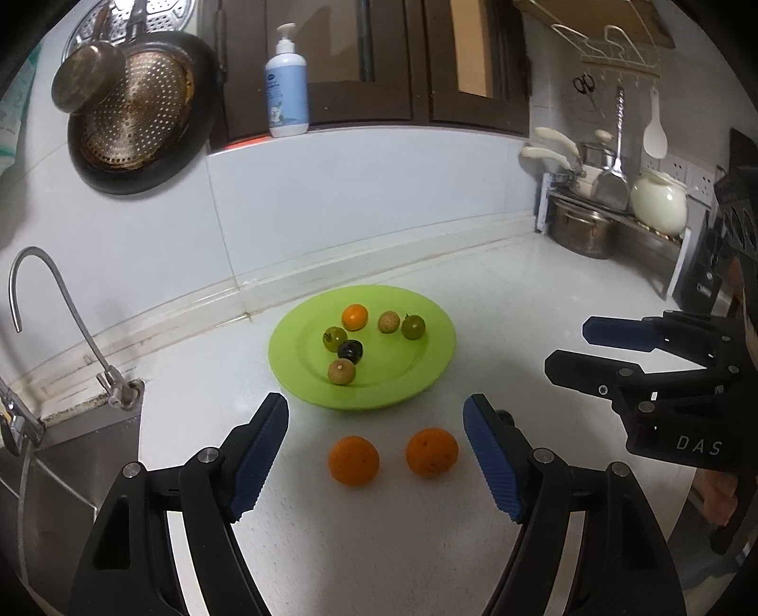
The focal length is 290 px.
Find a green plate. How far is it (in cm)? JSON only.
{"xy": [396, 368], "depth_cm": 30.3}
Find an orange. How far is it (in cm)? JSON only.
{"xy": [432, 448], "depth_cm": 19.6}
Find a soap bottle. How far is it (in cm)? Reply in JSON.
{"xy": [288, 118], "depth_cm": 31.1}
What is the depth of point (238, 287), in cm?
39.4
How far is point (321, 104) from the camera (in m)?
0.36
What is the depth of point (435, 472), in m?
0.19
